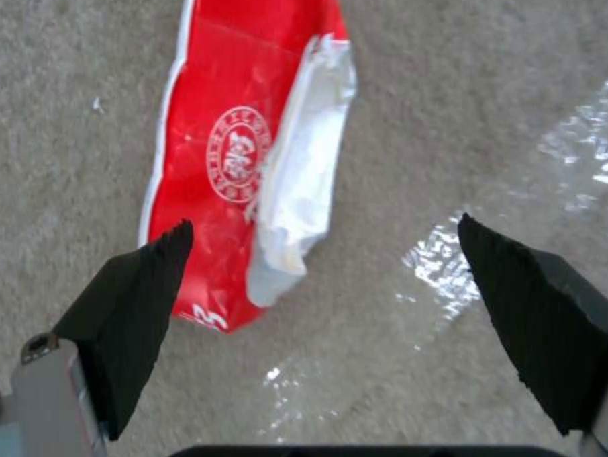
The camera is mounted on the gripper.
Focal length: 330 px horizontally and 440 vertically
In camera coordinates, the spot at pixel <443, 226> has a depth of 19cm.
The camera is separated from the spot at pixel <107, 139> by 19cm.
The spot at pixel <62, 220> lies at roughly 19cm from the camera.
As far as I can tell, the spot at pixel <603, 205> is 18cm from the camera.
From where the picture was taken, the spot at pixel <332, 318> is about 19cm away.
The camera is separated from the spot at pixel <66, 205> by 19cm.
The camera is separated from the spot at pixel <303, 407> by 19cm.
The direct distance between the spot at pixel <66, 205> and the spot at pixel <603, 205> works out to 31cm.
